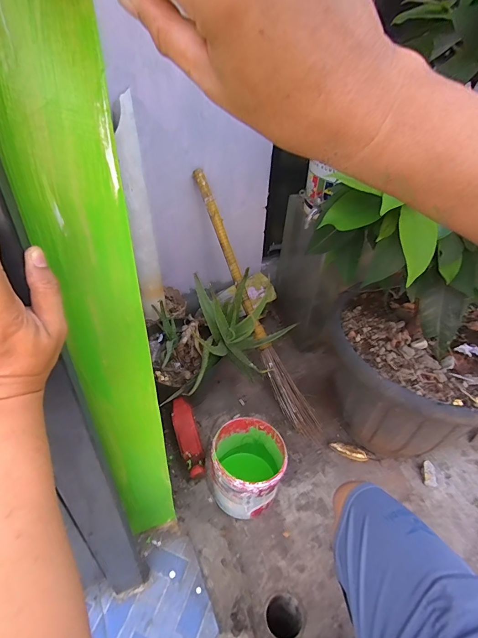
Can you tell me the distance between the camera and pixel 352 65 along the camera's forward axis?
0.150 meters

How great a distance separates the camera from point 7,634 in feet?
0.615

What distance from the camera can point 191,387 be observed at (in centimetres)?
94.3

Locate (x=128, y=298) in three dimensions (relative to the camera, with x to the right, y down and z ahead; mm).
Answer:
(-132, -24, 417)

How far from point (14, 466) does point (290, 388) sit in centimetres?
92.9

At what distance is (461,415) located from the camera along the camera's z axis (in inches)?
28.06

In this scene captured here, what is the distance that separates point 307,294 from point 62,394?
99.9cm

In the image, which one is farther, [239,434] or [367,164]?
[239,434]

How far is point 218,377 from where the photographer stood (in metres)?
1.238

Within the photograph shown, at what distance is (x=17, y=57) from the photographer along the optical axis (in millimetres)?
266

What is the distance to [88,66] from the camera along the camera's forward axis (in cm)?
28.2

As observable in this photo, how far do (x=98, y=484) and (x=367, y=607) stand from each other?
426 millimetres

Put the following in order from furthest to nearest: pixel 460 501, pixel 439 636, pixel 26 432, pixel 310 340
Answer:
pixel 310 340 > pixel 460 501 > pixel 439 636 > pixel 26 432

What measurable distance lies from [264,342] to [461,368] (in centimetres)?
51.9

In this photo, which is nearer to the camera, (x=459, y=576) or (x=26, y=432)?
(x=26, y=432)

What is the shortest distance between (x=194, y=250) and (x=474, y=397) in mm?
966

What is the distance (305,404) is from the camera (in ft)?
3.628

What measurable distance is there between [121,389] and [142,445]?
0.147 m

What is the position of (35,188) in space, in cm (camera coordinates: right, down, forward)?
(-18.6, -11.9, 32.0)

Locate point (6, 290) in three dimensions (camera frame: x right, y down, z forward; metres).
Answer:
(-0.160, -0.019, 0.241)

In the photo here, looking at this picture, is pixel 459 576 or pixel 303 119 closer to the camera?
pixel 303 119

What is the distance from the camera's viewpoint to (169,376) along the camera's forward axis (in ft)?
3.317

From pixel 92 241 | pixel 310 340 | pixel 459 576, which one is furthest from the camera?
pixel 310 340
